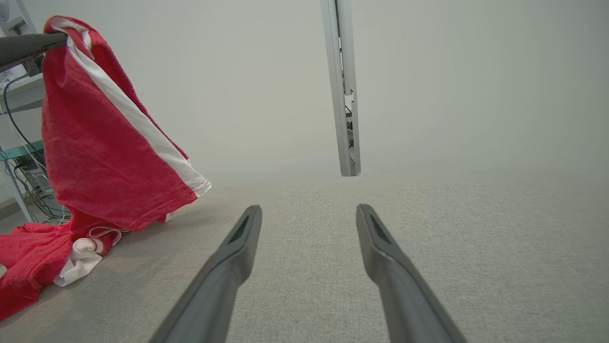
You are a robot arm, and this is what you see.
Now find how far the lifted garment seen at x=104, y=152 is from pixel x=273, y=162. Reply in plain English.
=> About 20.7 inches apart.
